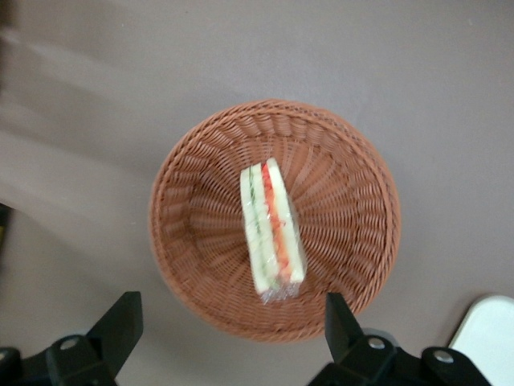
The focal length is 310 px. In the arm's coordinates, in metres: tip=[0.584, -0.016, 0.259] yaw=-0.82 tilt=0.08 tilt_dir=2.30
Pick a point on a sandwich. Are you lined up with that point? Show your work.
Sandwich: at (272, 233)
Spot straight below the gripper: (259, 222)
Gap right in the image ≈ 0.014 m
Gap up in the image ≈ -0.009 m
Image right, in the arm's axes = (cos(yaw), sin(yaw)) = (cos(-0.82), sin(-0.82)) = (0.682, -0.731)
Image up, in the arm's axes = (-sin(yaw), cos(yaw)) = (0.731, 0.682)
Move = gap right × image right + gap up × image up = 0.014 × (0.682, -0.731) + (-0.009) × (0.731, 0.682) = (0.003, -0.016) m
New position = tip + move = (0.584, -0.016) + (0.003, -0.016) = (0.587, -0.032) m
Length of the move = √(0.003² + (-0.016)²) = 0.016 m
Lined up (within 0.02 m)? 0.016 < 0.02, so yes
